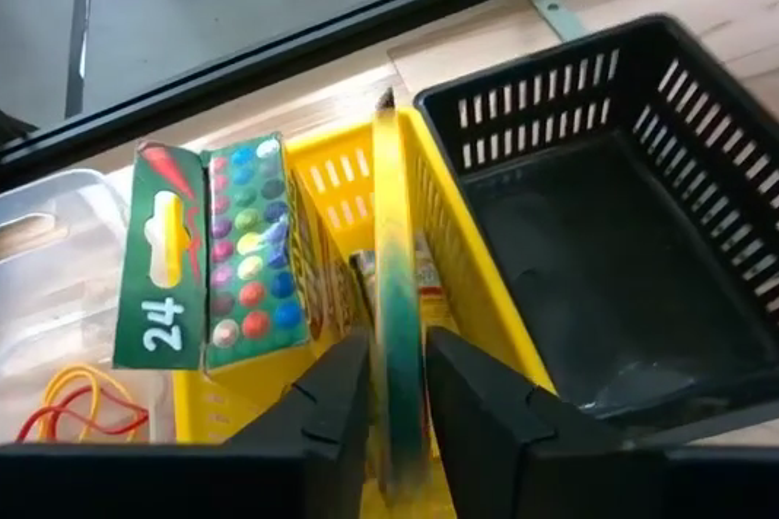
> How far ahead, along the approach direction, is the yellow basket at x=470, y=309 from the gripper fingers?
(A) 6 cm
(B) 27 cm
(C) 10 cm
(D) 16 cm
A
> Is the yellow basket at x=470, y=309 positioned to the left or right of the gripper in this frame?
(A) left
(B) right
B
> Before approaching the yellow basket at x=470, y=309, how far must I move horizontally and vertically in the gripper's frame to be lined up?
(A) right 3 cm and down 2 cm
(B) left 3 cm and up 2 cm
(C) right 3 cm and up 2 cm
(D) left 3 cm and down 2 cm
A
